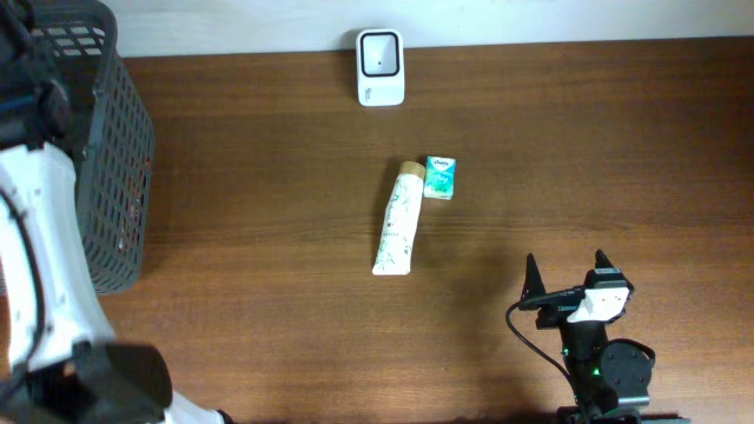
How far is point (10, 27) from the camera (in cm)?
51.1
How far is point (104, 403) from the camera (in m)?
0.462
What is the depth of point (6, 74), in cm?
50.1
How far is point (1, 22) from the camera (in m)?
0.503
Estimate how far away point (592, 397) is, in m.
0.653
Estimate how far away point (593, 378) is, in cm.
62.7
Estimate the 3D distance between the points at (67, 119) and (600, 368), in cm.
62.1
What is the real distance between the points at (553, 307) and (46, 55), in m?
0.688
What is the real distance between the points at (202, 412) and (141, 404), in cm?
18.2
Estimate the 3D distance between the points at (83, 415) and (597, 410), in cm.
53.7
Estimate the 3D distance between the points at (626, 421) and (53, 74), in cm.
79.9
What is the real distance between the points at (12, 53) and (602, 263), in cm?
74.3
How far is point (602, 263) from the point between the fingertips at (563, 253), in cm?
5.3
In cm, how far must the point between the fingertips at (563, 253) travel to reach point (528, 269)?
5.7
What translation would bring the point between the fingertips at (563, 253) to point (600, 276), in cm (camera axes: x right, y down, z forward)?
5.0, 3.2, -0.5
